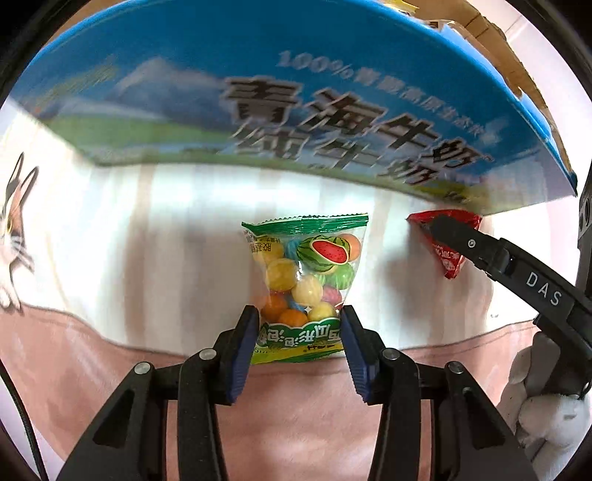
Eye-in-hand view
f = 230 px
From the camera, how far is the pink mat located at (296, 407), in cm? 14.2 cm
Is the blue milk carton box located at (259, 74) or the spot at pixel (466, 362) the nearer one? the blue milk carton box located at (259, 74)
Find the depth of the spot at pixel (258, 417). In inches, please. 5.5 in
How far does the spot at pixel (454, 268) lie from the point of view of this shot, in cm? 14.7 cm
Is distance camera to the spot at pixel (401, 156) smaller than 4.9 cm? no
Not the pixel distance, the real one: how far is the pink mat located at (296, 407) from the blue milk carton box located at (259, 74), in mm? 198 mm
